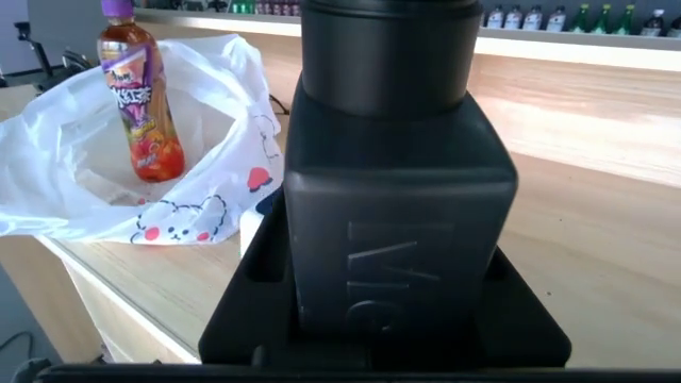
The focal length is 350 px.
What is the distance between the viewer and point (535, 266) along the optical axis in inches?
12.82

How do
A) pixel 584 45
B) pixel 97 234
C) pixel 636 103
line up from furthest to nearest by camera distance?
1. pixel 636 103
2. pixel 584 45
3. pixel 97 234

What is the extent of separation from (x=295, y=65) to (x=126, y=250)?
47.1 centimetres

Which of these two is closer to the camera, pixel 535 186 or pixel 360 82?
pixel 360 82

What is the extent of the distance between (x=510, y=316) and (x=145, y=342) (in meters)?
0.35

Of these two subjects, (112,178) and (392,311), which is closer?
(392,311)

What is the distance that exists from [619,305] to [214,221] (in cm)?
36.8

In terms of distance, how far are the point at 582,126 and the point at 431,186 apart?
0.53m

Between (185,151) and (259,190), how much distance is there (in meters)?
0.19

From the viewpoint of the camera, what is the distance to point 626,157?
45.9cm

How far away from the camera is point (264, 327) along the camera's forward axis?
6.8cm

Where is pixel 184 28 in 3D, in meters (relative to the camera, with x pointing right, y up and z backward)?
(-0.307, 0.326, -0.701)

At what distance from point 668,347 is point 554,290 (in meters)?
0.08

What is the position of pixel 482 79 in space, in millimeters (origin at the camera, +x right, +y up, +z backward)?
(213, 160, -504)

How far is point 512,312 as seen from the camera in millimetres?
72

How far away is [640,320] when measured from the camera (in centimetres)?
27.2

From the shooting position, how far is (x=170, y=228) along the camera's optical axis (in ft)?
1.07

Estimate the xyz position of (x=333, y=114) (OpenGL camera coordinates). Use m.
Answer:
(-0.001, 0.014, -0.063)

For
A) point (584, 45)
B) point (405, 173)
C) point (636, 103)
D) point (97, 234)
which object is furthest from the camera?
point (636, 103)

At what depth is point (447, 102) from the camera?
6.2cm

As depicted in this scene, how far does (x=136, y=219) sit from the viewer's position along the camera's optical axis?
1.006ft

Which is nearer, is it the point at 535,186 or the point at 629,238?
the point at 629,238

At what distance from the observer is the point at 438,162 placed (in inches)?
2.07
